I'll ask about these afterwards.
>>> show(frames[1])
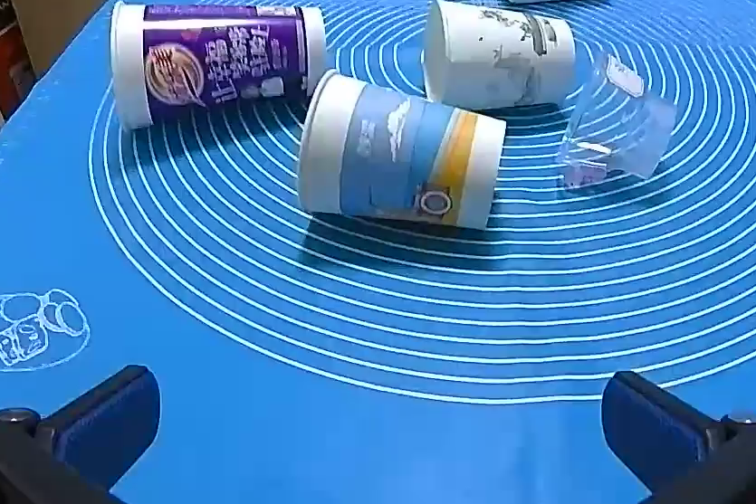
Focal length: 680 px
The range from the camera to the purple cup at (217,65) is 14.4 inches.
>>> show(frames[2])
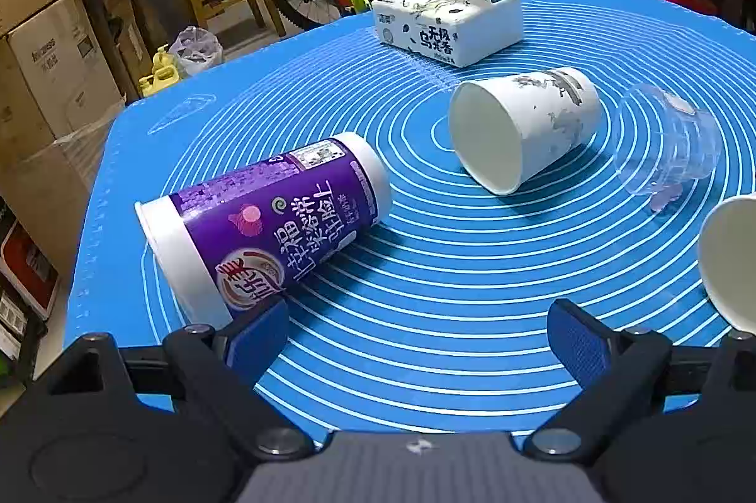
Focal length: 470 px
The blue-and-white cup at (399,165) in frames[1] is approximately 2.2 inches in width.
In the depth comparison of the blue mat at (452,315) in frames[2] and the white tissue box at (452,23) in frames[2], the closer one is the blue mat.
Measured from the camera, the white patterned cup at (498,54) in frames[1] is 14.1 inches away.
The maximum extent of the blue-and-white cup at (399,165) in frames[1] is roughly 3.4 inches.
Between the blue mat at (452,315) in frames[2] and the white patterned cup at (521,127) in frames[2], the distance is 4.0 inches.
